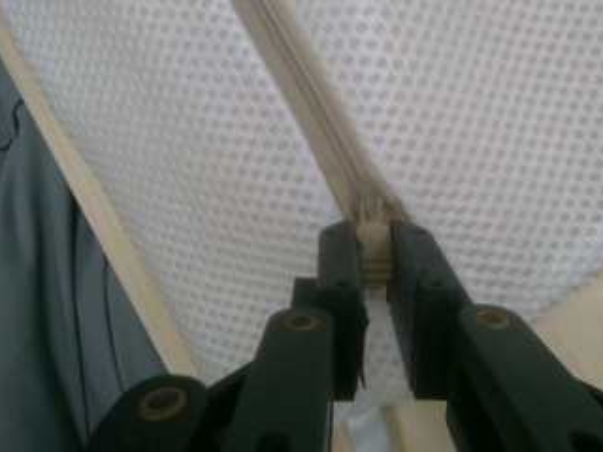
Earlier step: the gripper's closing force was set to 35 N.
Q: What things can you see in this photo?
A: A white mesh item with beige trim and a zipper, a dark gripper holding the zipper's pull, and some grey-blue fabric on the left.
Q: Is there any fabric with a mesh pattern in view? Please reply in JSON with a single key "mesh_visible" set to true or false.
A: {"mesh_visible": true}
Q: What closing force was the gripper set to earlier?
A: 35 N
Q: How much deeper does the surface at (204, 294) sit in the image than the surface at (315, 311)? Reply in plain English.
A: From the camera, the surface at (204, 294) is more distant than the surface at (315, 311) by 1.8 inches.
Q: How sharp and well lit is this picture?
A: It is a bit soft and grainy, with fairly dim but even lighting.
